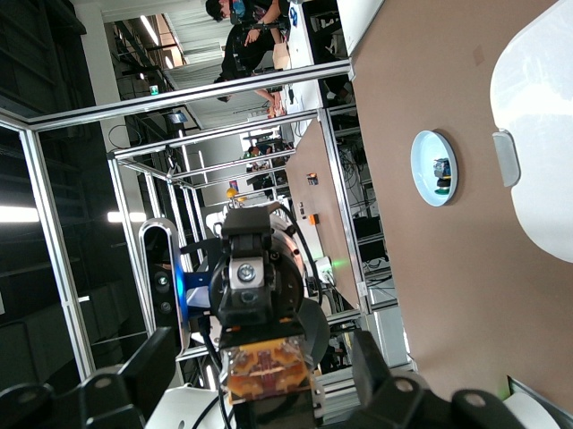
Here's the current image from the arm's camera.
The estimated depth of the switch near 266,371 from the camera is 5 inches.
The estimated depth of point 440,377 from the camera is 42 inches.
The estimated depth of point 244,358 from the camera is 5 inches.
The estimated depth of point 341,179 from the camera is 76 inches.
The estimated depth of point 43,160 from the camera is 47 inches.
The estimated depth of point 209,95 from the camera is 49 inches.
For point 461,17 versus point 429,239, the deeper object is point 429,239.
